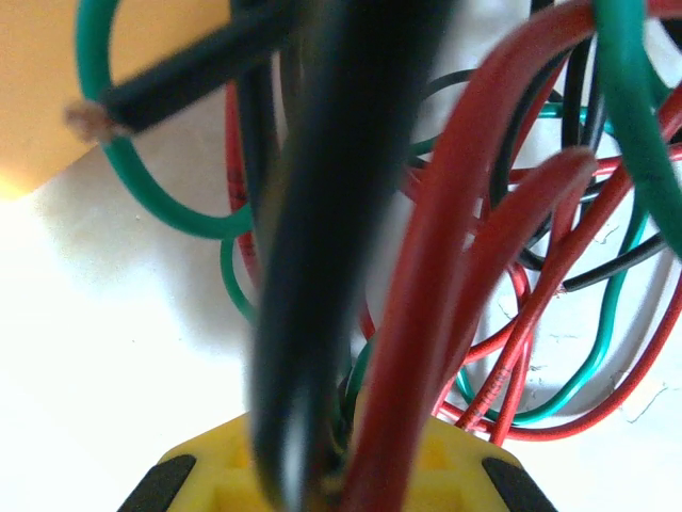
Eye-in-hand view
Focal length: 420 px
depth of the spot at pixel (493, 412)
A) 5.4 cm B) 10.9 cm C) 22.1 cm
B)
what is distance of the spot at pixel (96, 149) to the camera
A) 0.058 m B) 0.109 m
B)
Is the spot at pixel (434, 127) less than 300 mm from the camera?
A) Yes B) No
A)
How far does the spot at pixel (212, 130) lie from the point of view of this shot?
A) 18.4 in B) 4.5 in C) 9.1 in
B)
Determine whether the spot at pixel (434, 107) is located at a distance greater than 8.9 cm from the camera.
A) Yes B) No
A)
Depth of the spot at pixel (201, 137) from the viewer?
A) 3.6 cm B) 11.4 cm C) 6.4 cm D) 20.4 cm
B)
